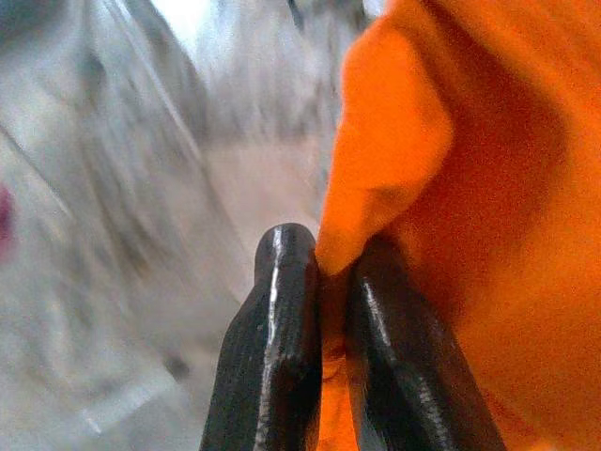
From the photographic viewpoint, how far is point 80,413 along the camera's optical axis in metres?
0.853

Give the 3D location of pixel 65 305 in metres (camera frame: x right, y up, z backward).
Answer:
(-0.600, -0.206, -0.953)

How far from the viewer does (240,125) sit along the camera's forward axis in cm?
100.8

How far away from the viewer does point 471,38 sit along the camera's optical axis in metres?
0.068

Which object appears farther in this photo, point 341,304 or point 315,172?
point 315,172

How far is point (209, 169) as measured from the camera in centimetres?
98.0

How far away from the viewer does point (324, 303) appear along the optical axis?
0.252ft

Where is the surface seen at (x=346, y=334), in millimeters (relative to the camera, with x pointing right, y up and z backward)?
(9, -22, -76)

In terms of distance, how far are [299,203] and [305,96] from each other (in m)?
0.303

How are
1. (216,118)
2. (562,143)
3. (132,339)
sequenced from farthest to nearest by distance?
(216,118) > (132,339) > (562,143)

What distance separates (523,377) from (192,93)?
1166 millimetres

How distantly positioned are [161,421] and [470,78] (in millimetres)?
926

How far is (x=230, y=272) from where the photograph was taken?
34.25 inches

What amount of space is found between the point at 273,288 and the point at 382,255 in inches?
0.85

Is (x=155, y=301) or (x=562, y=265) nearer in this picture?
(x=562, y=265)

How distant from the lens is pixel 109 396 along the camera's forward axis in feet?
2.783

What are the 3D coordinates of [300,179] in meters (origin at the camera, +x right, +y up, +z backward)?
(-0.007, 0.105, -0.901)

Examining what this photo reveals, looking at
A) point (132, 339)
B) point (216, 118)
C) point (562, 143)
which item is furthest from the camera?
point (216, 118)

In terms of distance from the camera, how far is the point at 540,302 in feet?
0.244

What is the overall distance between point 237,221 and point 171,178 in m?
0.243

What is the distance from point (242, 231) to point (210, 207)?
0.114 m

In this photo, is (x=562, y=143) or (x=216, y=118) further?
(x=216, y=118)

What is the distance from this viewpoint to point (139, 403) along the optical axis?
82.8 centimetres
